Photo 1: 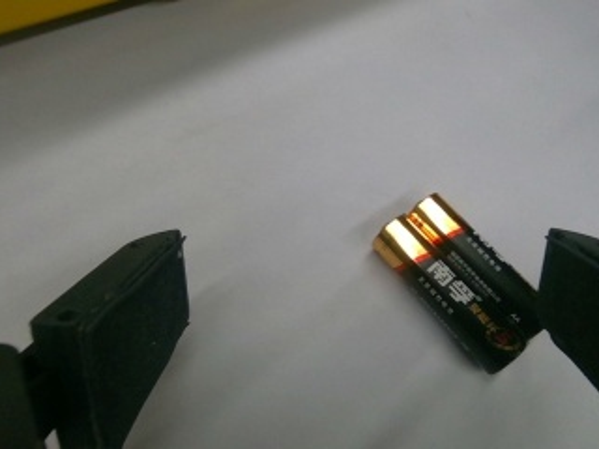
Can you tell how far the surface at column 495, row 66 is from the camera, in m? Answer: 0.176 m
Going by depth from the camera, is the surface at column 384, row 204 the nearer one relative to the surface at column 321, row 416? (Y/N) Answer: N
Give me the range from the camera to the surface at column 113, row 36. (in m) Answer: 0.162 m
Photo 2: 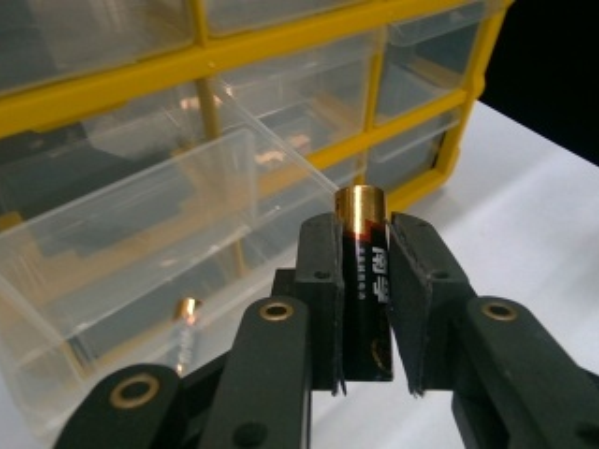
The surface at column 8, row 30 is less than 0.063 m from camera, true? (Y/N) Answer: N
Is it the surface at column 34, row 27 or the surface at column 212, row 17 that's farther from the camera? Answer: the surface at column 212, row 17
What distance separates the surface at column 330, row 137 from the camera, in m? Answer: 0.287 m
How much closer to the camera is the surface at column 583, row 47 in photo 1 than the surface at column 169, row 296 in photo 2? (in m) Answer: 0.101 m
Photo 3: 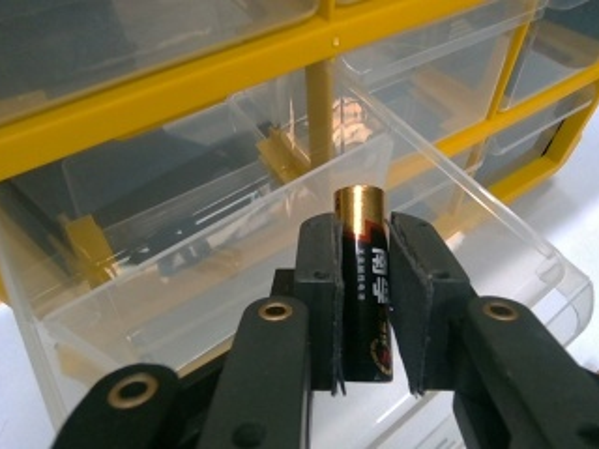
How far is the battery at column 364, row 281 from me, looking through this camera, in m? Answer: 0.090 m
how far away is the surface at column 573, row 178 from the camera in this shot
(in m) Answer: 0.369 m
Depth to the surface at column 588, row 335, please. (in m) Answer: 0.279 m
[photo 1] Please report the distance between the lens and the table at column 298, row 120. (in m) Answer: 0.149 m
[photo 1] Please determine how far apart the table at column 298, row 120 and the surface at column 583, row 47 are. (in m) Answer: 0.152 m
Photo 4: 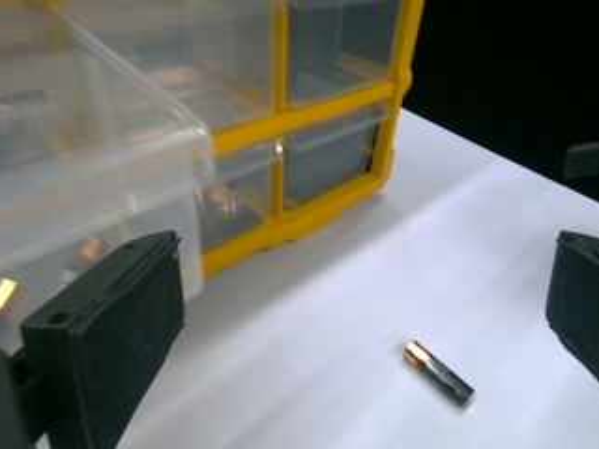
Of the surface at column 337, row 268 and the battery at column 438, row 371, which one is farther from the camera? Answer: the surface at column 337, row 268
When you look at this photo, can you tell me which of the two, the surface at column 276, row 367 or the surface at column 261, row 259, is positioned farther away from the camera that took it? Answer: the surface at column 261, row 259
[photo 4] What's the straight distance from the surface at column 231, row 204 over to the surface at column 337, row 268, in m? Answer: 0.102 m
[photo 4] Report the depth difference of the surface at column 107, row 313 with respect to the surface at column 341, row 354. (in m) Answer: -0.211 m
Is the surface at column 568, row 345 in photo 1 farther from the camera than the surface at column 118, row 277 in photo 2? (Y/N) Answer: N
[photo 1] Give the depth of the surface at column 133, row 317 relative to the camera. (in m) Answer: 0.072 m
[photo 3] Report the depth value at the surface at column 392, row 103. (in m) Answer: 0.183 m
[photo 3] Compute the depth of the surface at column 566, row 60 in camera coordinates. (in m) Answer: 0.248 m
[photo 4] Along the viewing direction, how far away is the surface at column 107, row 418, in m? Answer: 0.067 m
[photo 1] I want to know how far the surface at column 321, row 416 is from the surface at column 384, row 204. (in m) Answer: 0.068 m
